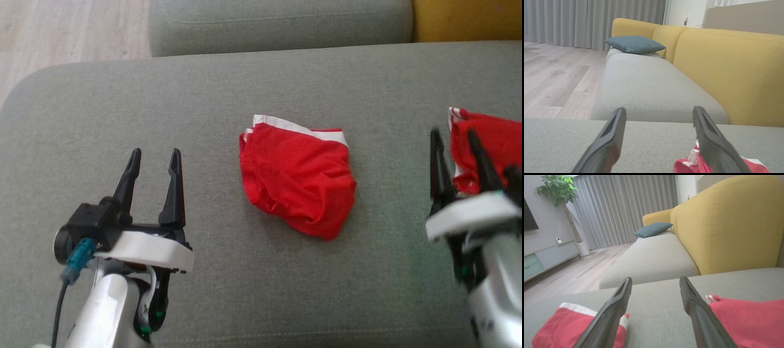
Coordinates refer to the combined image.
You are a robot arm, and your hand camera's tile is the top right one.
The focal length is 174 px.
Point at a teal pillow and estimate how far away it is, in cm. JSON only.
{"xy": [634, 44], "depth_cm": 166.9}
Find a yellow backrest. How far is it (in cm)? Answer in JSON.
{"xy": [750, 68], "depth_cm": 70.1}
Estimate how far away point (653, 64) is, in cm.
124.7
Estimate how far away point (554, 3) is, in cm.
304.1
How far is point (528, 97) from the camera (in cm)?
124.6
